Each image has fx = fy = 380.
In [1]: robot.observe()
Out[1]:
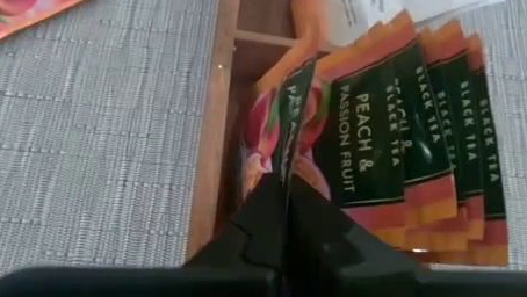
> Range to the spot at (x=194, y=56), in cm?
18.3 cm
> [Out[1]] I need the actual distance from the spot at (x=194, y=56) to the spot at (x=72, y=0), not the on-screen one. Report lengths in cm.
6.6 cm
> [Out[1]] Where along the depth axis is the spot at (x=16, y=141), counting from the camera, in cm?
15.7 cm
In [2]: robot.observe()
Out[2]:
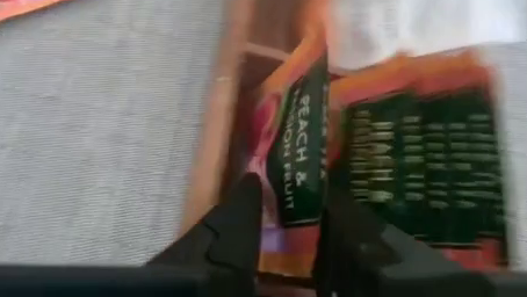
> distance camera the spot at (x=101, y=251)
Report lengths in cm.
14.3 cm
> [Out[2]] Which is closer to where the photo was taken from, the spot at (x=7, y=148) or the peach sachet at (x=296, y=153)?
The peach sachet at (x=296, y=153)
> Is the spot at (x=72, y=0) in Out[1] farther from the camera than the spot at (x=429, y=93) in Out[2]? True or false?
True
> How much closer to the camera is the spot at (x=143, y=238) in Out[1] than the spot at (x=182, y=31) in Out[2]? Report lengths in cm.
2.4 cm
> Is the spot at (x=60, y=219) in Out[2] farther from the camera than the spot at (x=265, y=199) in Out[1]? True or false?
True
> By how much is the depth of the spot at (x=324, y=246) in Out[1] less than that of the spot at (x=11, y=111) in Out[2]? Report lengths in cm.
8.1 cm
